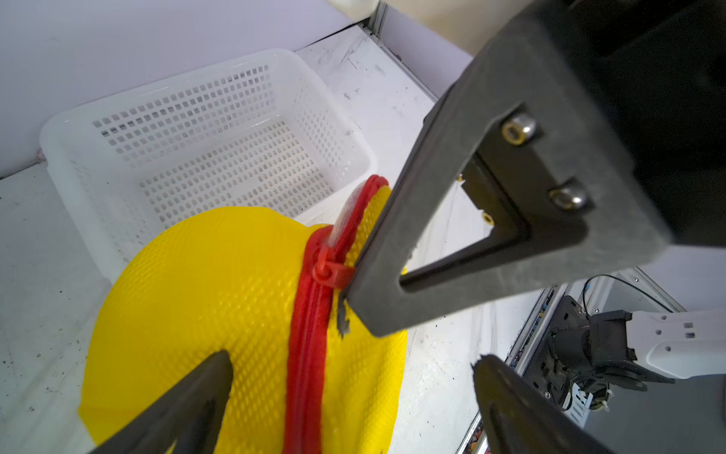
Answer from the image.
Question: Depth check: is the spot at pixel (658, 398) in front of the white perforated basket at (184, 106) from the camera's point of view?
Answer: Nope.

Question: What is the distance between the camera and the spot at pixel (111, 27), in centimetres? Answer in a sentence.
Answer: The distance from the camera to the spot at pixel (111, 27) is 33.1 centimetres.

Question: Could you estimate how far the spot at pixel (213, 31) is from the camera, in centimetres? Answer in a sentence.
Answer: The range from the camera to the spot at pixel (213, 31) is 42.3 centimetres.

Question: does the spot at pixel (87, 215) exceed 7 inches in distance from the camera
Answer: Yep.

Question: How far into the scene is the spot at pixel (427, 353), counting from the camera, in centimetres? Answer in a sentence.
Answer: The spot at pixel (427, 353) is at a depth of 41.3 centimetres.

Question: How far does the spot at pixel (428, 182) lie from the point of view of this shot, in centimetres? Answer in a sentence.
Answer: From where the picture was taken, the spot at pixel (428, 182) is about 6.9 centimetres away.

